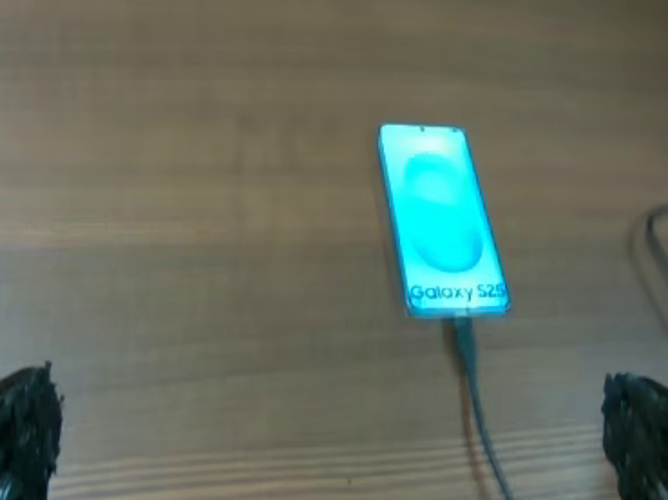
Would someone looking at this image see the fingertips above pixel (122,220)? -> No.
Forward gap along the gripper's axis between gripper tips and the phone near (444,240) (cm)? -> 26.5 centimeters.
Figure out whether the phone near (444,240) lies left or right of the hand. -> Right.
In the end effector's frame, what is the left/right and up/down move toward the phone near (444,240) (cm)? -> Right by 6.7 centimeters, down by 12.4 centimeters.
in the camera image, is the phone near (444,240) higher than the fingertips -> Yes.
